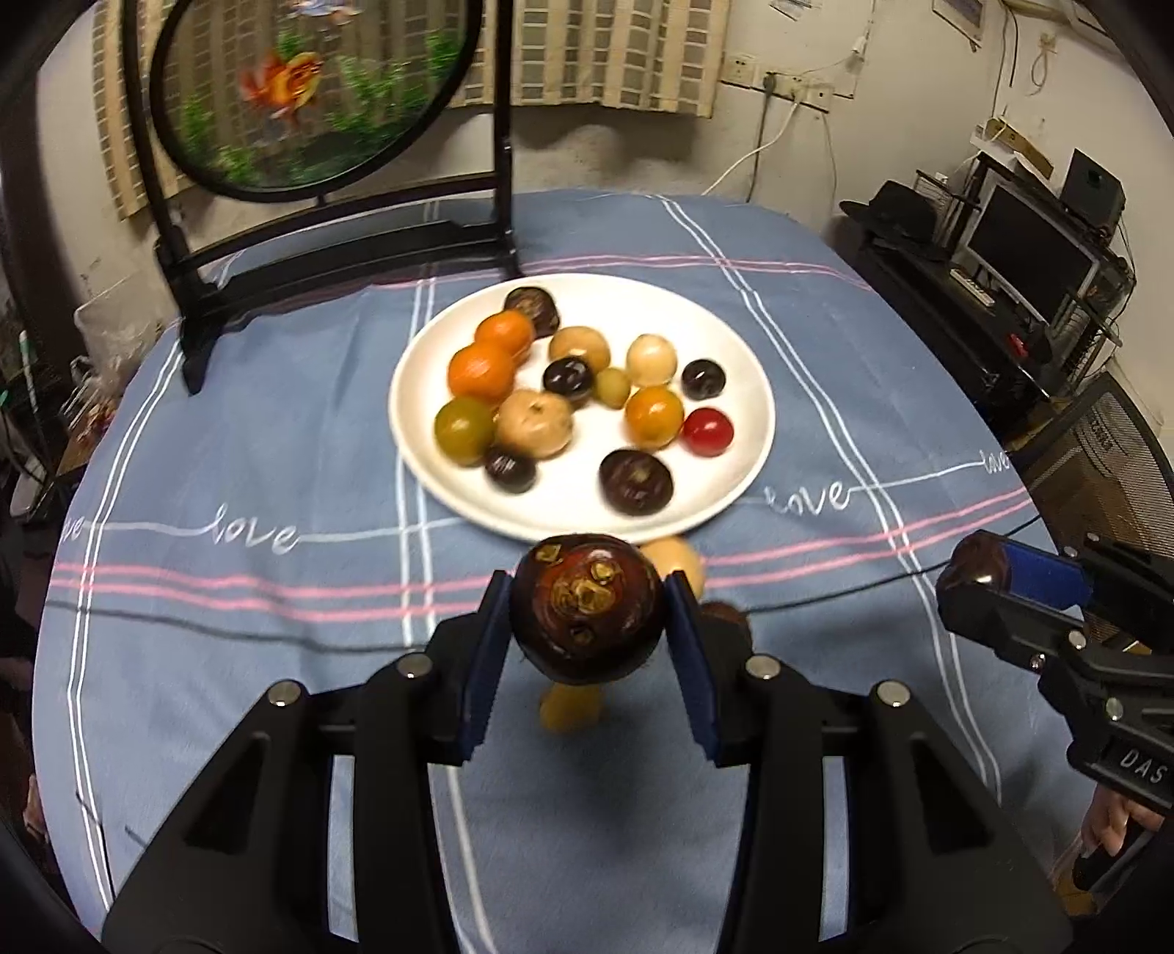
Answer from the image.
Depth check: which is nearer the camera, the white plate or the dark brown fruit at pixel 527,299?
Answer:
The white plate
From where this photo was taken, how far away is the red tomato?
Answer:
Around 27.3 cm
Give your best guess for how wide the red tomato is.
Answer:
Around 3.1 cm
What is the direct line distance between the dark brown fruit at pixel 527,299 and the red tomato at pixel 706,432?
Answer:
Around 17.8 cm
